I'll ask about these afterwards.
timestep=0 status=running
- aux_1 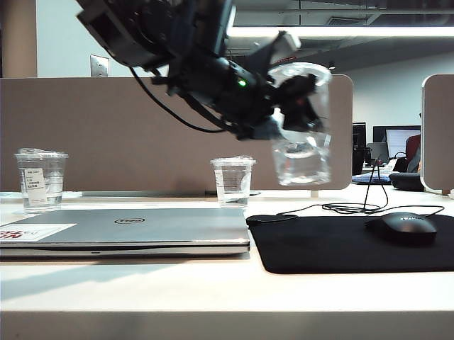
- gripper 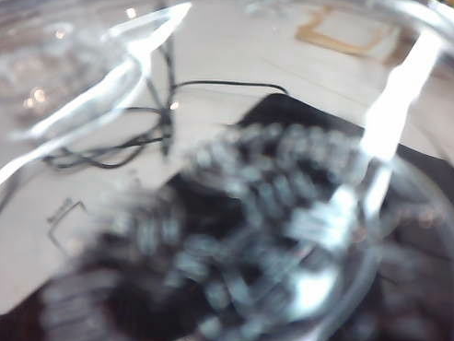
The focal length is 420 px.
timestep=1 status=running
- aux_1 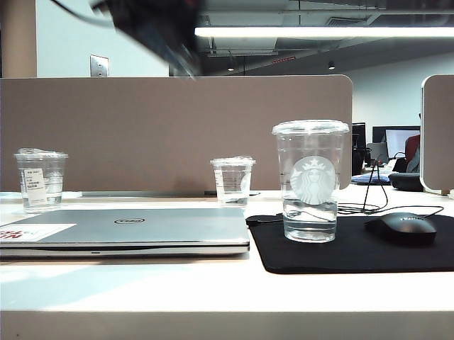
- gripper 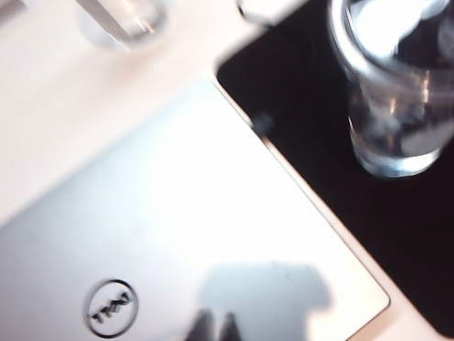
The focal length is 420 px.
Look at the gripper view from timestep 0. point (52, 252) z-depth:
28.0 cm
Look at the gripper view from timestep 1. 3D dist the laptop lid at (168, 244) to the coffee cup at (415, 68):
21.2 cm
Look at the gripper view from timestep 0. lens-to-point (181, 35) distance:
49.4 cm
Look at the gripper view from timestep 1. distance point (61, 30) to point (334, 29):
33.5 cm
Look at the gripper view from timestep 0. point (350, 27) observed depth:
53.4 cm
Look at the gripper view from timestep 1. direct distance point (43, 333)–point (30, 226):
8.3 cm
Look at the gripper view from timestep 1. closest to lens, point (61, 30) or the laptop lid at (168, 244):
the laptop lid at (168, 244)
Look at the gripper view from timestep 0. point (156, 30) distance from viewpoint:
49.9 cm
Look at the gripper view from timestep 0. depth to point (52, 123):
37.1 cm
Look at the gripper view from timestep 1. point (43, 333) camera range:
31.7 cm
